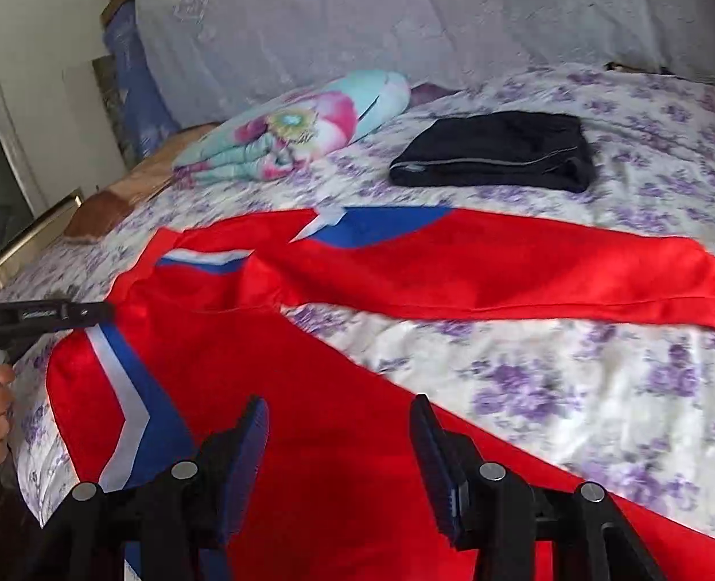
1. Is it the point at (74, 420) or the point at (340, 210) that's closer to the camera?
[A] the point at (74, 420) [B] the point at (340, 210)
A
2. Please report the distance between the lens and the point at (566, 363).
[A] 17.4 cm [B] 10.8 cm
A
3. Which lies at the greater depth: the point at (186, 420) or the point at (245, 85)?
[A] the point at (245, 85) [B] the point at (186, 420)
A
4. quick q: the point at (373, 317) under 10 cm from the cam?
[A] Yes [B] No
B
